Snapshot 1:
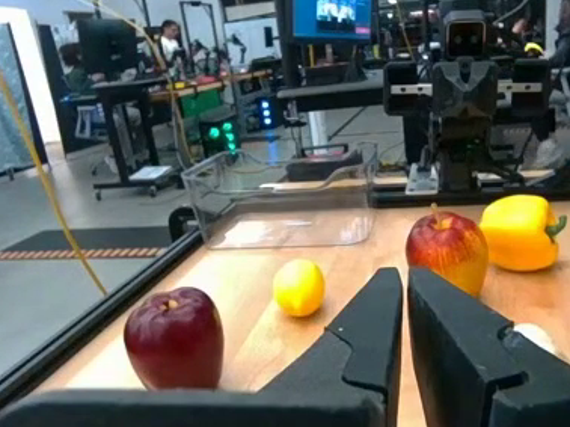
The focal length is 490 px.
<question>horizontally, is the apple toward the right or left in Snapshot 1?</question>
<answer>Left</answer>
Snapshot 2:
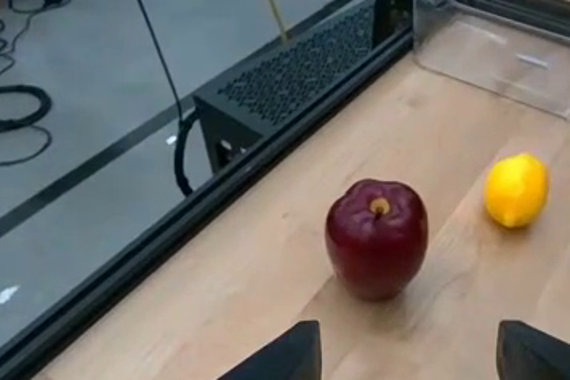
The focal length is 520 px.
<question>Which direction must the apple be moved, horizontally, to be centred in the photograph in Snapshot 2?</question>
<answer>Left</answer>
